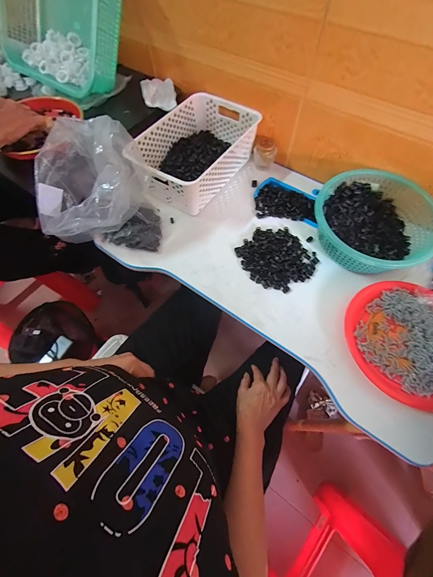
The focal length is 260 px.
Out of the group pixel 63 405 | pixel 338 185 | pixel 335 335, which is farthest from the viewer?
pixel 338 185

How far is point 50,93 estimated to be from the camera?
0.72 m

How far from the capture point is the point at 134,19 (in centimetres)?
69.3

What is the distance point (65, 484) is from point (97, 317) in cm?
111.4

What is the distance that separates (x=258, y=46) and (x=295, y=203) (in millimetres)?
354

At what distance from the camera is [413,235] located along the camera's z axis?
560mm

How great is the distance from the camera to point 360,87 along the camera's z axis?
1.677 feet

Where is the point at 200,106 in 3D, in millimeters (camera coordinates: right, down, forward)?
(-45, -503, 707)

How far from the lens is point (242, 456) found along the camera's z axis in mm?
428

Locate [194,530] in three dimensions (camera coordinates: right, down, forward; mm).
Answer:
(-17, 185, 195)

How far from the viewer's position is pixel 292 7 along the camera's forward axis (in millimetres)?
481

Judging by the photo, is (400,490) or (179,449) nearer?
(179,449)

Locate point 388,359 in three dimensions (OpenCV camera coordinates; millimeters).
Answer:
(313, 128, 465)

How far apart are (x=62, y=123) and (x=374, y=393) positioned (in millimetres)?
784

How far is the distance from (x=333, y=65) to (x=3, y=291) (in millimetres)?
1550

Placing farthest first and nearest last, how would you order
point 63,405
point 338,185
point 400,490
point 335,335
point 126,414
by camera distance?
point 400,490 > point 338,185 > point 335,335 > point 126,414 > point 63,405

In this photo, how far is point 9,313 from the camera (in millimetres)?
1261

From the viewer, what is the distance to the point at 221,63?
677 millimetres

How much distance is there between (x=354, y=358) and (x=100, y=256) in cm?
77.8

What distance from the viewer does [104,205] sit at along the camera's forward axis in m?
0.49

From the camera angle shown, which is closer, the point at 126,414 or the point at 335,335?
the point at 126,414
